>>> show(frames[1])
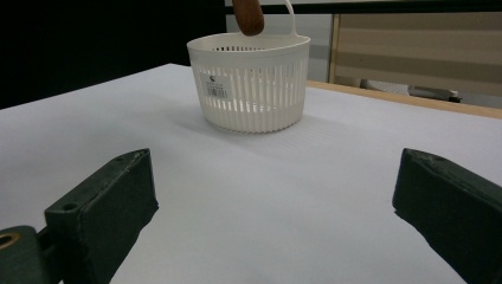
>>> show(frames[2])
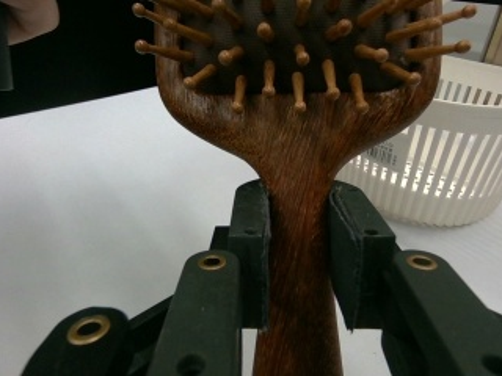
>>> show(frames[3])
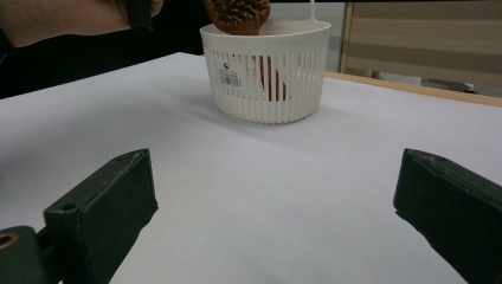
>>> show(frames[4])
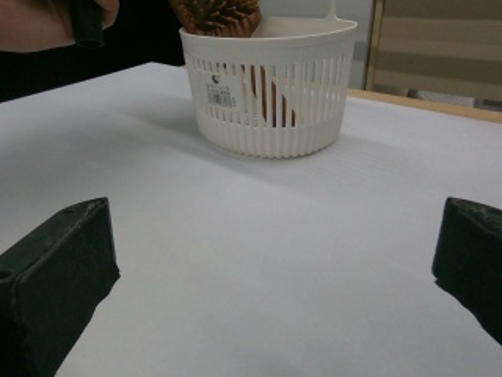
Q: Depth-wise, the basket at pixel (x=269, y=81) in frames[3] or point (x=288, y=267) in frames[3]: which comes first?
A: Point (x=288, y=267) in frames[3]
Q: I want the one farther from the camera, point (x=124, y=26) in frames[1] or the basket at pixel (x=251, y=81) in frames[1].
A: Point (x=124, y=26) in frames[1]
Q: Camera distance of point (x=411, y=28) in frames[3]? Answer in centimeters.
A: About 117.0 cm
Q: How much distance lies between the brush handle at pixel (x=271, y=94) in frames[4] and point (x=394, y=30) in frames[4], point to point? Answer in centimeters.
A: About 127.5 cm
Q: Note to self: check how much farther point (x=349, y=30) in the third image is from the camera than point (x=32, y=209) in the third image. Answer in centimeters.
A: About 113.7 cm
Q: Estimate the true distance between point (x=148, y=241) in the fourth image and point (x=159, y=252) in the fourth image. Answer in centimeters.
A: About 1.4 cm
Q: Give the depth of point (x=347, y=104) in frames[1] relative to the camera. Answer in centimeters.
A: About 38.6 cm
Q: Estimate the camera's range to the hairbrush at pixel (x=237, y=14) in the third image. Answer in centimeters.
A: About 30.4 cm
